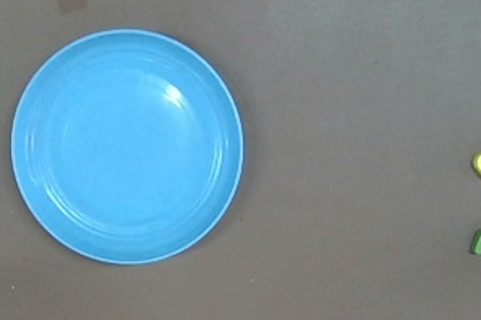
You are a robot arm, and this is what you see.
Input: Judging by the image, how wide do you think the blue plate located at (126, 129) is, in centimeters? Just the number.
Output: 19.6
Input: Camera distance of the blue plate located at (126, 129), in centimeters? Just the number.
Output: 54.9
